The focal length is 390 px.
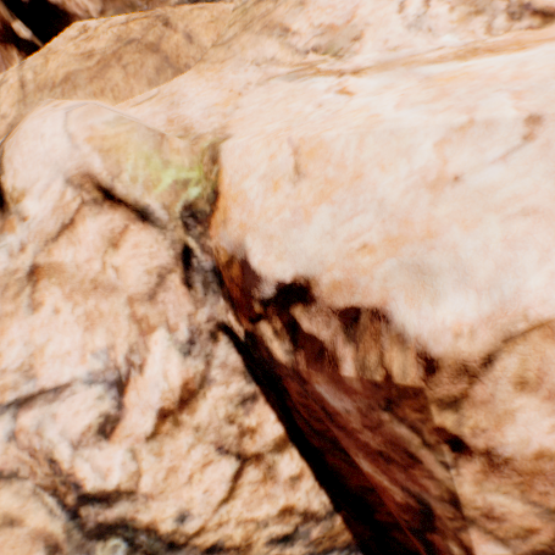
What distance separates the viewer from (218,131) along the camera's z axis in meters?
5.75

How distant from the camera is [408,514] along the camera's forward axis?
4.33m

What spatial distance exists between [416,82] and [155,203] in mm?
3650

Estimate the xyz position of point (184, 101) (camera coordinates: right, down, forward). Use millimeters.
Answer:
(-1697, -3194, 7024)

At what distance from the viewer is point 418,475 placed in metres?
3.78

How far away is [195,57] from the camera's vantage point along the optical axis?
26.3ft

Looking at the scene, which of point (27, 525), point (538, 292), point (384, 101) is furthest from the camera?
point (27, 525)

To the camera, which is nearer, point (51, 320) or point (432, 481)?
point (432, 481)

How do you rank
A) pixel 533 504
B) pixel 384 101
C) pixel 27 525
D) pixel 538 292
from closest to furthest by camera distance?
pixel 538 292, pixel 533 504, pixel 384 101, pixel 27 525

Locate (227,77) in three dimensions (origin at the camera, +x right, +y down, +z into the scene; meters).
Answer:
(-0.92, -3.62, 7.02)

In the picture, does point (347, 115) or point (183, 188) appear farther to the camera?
point (183, 188)

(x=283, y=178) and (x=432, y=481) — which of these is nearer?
(x=432, y=481)

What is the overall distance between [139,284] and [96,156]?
76.6 inches

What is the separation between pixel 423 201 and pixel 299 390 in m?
2.53

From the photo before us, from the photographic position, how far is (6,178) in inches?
222

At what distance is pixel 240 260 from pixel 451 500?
11.0ft

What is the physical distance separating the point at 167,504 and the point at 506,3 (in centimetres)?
776

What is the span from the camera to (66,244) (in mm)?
5271

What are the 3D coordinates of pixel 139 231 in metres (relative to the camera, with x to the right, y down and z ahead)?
(-1.92, -0.64, 5.35)

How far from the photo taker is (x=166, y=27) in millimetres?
8058

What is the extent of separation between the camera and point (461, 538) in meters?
3.85

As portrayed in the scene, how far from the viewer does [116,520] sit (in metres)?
5.27

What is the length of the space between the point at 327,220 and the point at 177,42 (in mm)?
6270
